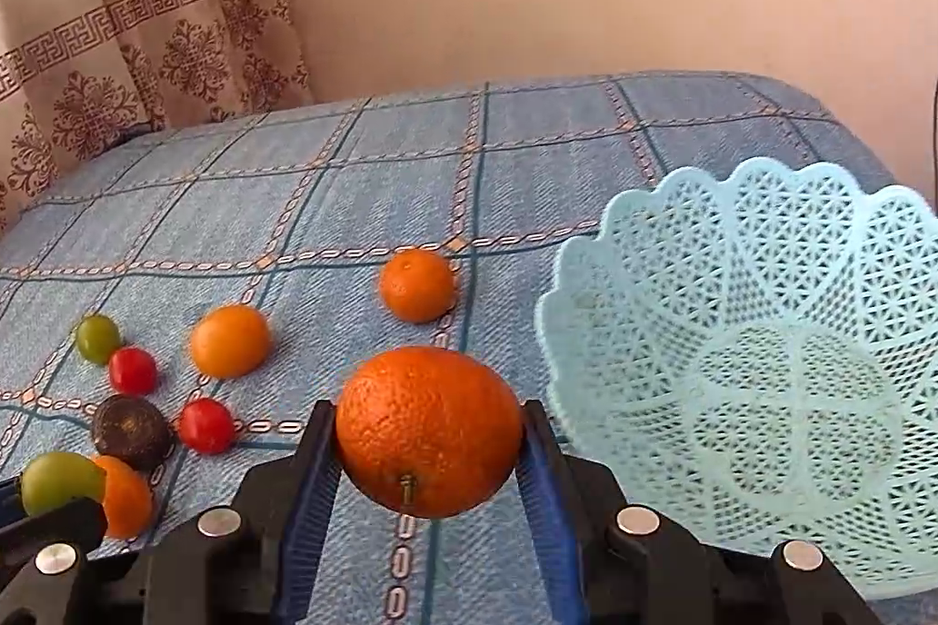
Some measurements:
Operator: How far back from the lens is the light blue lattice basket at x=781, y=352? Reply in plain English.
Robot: Somewhere near 0.212m.
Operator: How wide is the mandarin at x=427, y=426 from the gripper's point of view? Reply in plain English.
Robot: Around 0.037m, I'd say.
